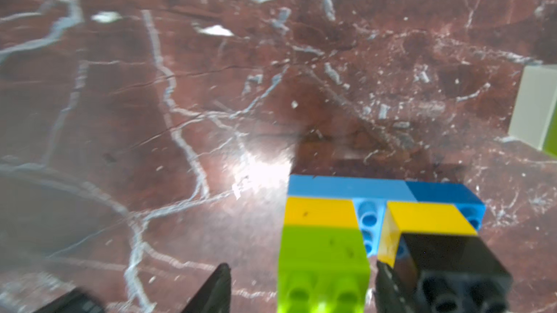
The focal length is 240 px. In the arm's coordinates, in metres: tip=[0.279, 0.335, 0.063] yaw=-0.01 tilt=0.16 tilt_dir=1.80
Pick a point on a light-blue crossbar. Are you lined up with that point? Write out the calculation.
Light-blue crossbar: at (351, 188)
Where the gripper would land: (304, 275)
Error right in the picture ≈ 0.023 m
Error up in the picture ≈ 0.015 m
Picture right, in the arm's axes = (cos(yaw), sin(yaw)) = (cos(-0.01), sin(-0.01)) = (1.000, -0.010)
Picture up, in the arm's axes = (-sin(yaw), cos(yaw)) = (0.010, 1.000)
Move = error right × picture right + error up × picture up = 0.023 × (1.000, -0.010) + 0.015 × (0.010, 1.000) = (0.023, 0.015) m
New position = tip + move = (0.279, 0.335) + (0.023, 0.015) = (0.302, 0.350) m
Distance to move = √(0.023² + 0.015²) = 0.027 m
Lined up (within 0.02 m)? 0.027 ≥ 0.02, so no
